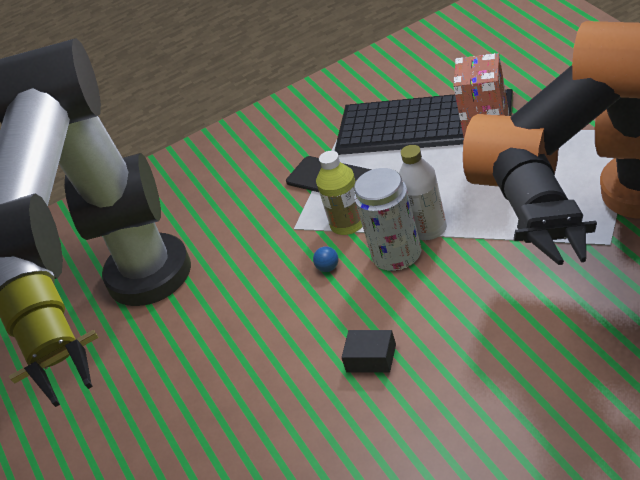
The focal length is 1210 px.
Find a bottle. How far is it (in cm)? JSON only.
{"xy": [338, 194], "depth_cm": 188.0}
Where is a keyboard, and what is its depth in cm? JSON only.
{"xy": [402, 124], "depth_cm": 208.8}
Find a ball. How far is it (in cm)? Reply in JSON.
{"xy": [325, 259], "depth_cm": 185.8}
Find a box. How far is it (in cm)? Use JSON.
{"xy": [368, 351], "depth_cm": 169.5}
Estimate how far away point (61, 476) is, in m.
1.703
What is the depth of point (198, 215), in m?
2.068
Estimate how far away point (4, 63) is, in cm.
160.1
